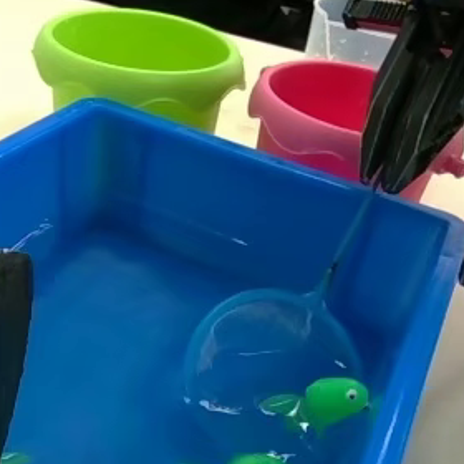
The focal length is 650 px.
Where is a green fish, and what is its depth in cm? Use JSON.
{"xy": [330, 401], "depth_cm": 24.8}
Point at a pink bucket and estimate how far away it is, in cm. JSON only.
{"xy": [304, 123], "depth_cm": 27.0}
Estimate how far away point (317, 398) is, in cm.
25.1
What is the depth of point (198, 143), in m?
0.295
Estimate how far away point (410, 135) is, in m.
0.266
